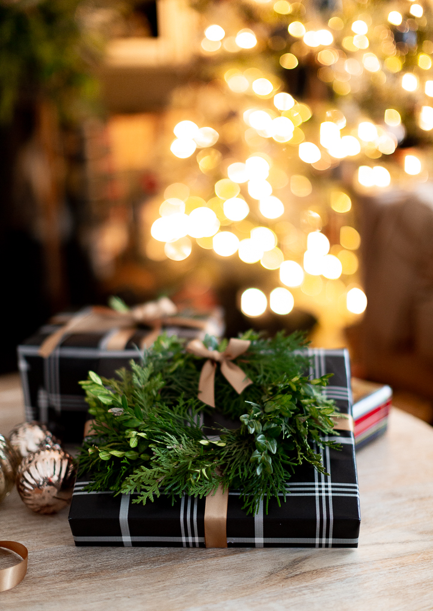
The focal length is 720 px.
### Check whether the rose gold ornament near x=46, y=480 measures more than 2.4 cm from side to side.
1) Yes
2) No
1

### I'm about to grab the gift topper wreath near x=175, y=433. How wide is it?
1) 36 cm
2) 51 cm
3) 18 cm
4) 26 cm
4

